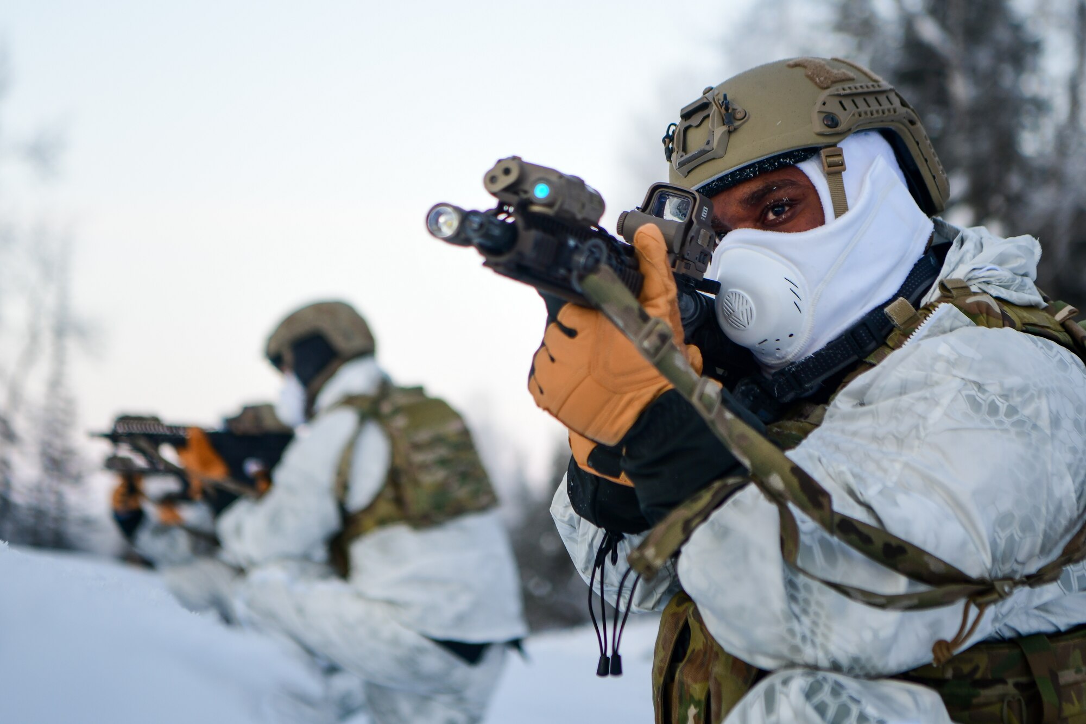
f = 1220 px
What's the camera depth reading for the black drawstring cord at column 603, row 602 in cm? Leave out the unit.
117.5
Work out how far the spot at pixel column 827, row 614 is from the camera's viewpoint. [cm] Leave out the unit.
93.0
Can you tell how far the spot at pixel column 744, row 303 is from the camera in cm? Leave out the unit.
113.9
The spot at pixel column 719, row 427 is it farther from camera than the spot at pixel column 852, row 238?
No
